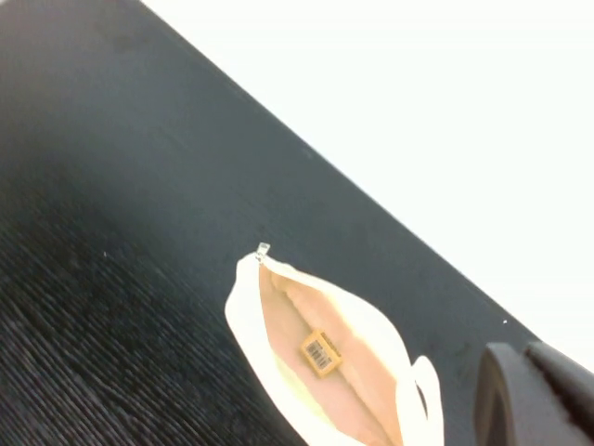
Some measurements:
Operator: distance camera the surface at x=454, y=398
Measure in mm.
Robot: 470
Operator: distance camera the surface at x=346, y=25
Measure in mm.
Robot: 603
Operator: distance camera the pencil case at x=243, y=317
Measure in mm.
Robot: 475
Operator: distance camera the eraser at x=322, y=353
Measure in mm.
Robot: 453
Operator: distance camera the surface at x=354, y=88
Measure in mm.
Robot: 573
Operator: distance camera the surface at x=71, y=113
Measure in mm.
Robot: 549
